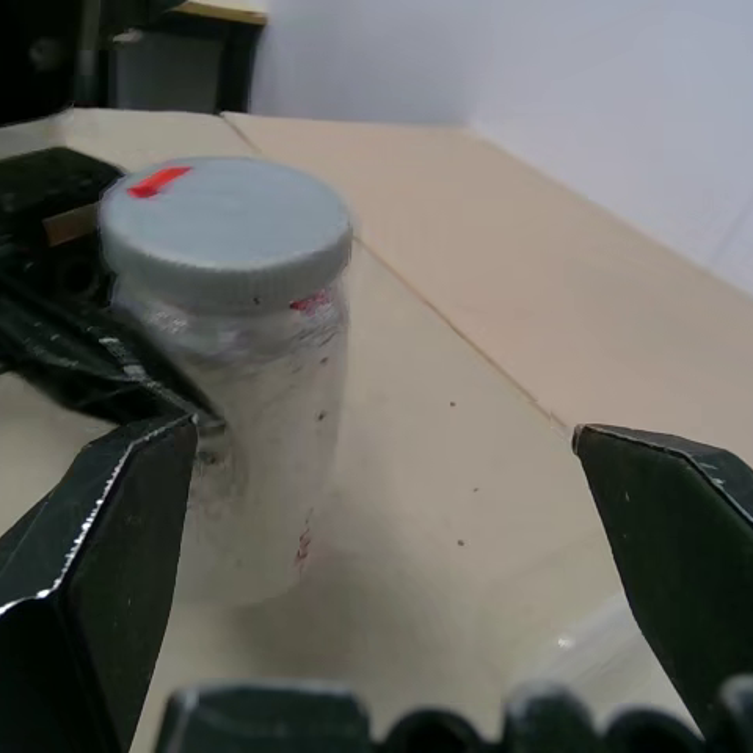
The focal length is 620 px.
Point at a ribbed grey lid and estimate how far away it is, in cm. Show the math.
Pixel: (221, 234)
Edges: (102, 234), (350, 234)
Size in the image = 350 − 102 = 248 px
Physical size ≈ 5.1 cm
Depth = focal length × physical size / size in the image = 620 × 5.1 / 248 = 12.8 cm
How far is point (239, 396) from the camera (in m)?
0.135
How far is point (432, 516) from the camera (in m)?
0.293
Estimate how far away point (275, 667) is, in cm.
21.6
